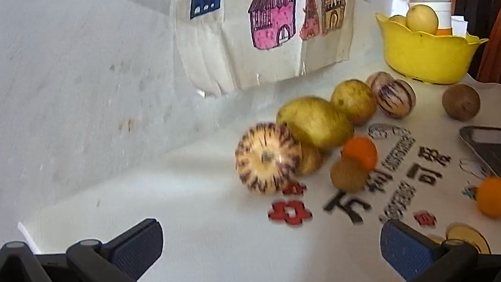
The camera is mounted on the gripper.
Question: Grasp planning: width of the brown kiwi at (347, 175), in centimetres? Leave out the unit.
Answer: 3.0

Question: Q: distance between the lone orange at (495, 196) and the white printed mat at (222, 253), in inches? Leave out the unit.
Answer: 8.4

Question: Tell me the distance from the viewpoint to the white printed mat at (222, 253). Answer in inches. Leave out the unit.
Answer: 7.9

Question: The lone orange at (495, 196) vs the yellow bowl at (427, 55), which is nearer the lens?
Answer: lone orange

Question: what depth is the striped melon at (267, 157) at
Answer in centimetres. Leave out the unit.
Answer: 23.7

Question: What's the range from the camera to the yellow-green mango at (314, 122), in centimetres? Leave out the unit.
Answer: 28.6

